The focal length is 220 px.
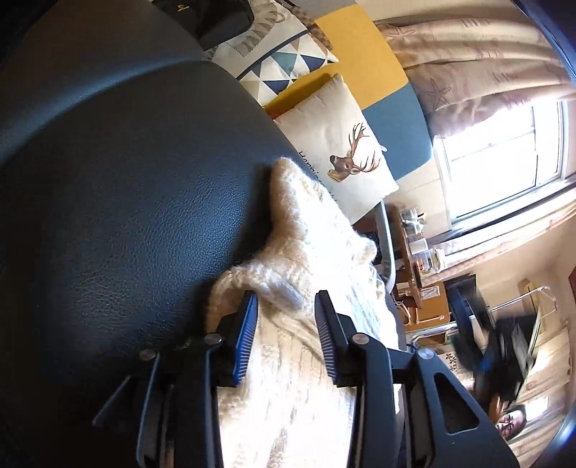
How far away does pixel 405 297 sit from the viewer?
1.287 metres

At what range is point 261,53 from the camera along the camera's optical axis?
1.405 ft

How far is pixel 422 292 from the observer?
3.723ft

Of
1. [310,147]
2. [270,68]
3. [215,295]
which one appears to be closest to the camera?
[215,295]

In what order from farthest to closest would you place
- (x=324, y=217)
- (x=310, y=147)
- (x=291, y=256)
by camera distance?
1. (x=310, y=147)
2. (x=324, y=217)
3. (x=291, y=256)

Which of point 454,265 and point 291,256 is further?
point 454,265

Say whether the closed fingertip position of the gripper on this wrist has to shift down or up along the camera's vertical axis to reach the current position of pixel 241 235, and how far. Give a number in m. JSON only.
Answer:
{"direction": "up", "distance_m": 0.038}

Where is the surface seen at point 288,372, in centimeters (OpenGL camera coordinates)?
(0.3, -9.0, -13.3)

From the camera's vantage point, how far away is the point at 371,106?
2.082 feet

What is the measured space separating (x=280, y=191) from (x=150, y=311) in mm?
138

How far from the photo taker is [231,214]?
15.0cm

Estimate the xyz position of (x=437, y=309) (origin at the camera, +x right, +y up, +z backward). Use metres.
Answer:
(1.467, -0.658, -1.669)

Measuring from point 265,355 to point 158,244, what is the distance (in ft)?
0.291

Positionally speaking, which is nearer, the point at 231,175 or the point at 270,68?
the point at 231,175

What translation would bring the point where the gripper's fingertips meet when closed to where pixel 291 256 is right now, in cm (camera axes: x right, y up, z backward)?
(0.5, 2.4, -1.8)

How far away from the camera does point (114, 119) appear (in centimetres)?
8.8

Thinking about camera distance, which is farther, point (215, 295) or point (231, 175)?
point (231, 175)

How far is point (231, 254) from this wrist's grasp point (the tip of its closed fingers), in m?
0.043

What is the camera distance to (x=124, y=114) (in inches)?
3.69

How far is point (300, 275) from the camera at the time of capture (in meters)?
0.143

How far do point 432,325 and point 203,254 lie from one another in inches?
86.58

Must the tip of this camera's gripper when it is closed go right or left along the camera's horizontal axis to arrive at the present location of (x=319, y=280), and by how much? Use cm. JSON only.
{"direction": "right", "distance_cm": 2.7}

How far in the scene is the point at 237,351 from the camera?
74 millimetres

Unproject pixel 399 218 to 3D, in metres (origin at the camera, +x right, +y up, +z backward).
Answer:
(0.675, 0.130, -1.172)

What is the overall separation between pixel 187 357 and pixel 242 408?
0.054 metres

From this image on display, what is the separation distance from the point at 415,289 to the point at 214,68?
125.3 centimetres

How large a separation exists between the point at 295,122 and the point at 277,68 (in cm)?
17.4
